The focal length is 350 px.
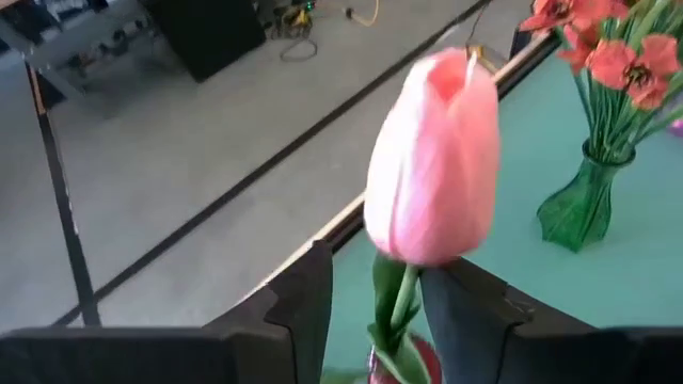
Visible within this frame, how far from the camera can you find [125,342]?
3.5cm

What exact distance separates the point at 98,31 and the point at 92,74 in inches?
19.67

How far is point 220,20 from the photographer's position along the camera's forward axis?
2.261 m

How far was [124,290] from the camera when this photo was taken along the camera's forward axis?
1.576 m

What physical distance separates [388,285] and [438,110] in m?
0.053

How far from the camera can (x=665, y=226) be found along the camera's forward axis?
13.83 inches

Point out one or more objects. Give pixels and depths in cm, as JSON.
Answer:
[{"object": "pink tulip", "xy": [432, 160], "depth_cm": 7.5}]

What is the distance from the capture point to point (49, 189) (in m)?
2.138

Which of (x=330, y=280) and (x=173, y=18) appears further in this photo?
(x=173, y=18)

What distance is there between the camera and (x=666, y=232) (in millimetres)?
348

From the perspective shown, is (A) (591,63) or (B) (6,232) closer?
(A) (591,63)

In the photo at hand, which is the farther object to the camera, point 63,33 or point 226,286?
point 63,33

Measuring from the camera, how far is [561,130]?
448mm

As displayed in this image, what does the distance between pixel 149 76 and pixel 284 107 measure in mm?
1361

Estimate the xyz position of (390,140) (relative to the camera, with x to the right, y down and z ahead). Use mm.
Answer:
(11, -13, 81)

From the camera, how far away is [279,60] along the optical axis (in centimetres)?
234.2

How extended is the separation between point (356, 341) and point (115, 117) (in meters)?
2.728

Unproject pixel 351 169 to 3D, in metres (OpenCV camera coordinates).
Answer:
(0.033, -0.123, 1.641)
